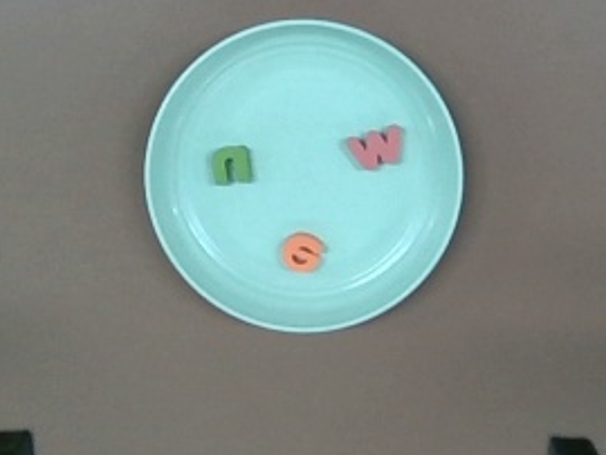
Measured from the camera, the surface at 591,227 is 56 centimeters away.
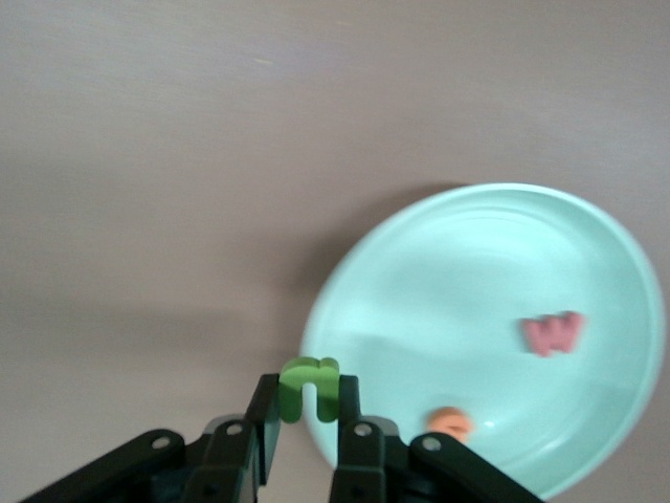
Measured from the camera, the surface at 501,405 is 25 centimeters away.
